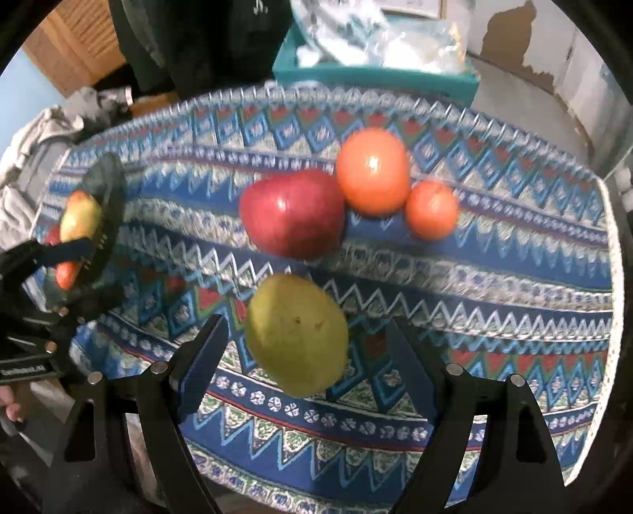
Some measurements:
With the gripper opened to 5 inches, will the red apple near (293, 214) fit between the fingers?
Yep.
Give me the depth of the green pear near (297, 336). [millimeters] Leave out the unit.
118
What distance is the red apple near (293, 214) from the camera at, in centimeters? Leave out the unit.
14.1
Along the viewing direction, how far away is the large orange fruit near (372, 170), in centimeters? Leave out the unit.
15.1
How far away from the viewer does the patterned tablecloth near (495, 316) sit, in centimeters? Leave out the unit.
15.3
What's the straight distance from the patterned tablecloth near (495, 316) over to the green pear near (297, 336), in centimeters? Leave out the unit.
16.5
